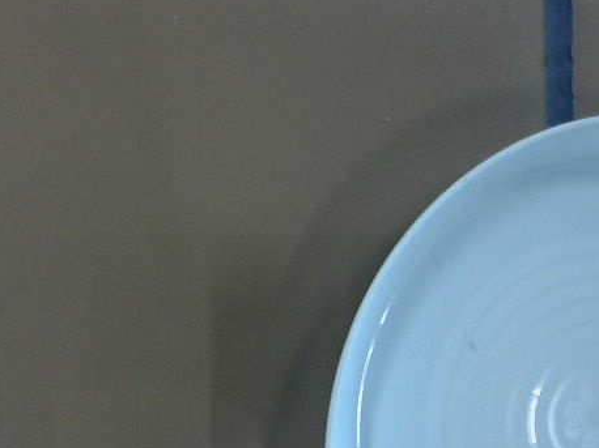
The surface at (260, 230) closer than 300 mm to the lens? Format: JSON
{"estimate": true}

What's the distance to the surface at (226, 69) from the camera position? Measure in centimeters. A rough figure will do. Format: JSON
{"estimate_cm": 18}

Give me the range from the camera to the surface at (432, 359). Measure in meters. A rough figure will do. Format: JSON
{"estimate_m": 0.19}

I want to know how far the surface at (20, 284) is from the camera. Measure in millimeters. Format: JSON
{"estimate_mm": 169}

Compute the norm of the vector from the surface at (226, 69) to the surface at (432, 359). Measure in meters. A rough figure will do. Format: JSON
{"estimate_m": 0.11}

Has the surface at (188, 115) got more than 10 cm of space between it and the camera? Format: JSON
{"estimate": true}

